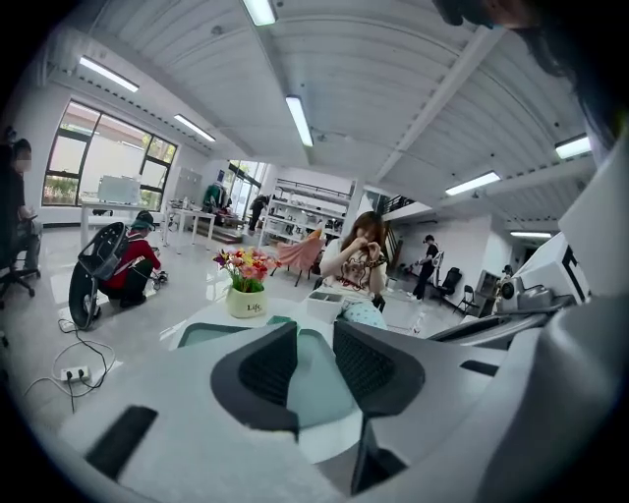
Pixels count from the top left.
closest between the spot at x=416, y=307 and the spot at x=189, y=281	The spot at x=189, y=281.
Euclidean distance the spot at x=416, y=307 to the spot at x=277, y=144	4.98 metres.
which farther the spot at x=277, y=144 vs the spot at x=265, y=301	The spot at x=277, y=144.
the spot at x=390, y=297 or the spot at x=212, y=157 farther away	The spot at x=212, y=157.
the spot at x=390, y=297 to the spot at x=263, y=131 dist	4.66 metres.
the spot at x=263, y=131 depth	2.60 metres.
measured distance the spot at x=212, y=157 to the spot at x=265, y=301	5.49 metres.
